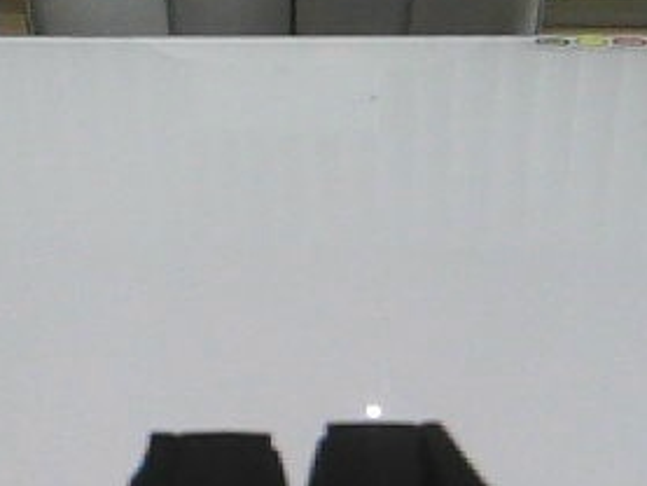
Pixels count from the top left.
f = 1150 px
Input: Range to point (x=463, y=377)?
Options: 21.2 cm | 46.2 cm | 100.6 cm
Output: 46.2 cm
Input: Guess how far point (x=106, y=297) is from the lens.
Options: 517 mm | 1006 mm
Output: 517 mm
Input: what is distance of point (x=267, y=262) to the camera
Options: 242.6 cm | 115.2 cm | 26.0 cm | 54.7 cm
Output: 54.7 cm
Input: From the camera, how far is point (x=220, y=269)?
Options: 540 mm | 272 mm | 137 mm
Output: 540 mm
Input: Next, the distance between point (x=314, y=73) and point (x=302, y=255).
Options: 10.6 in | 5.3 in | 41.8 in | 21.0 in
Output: 10.6 in
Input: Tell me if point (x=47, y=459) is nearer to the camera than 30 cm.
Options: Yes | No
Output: No
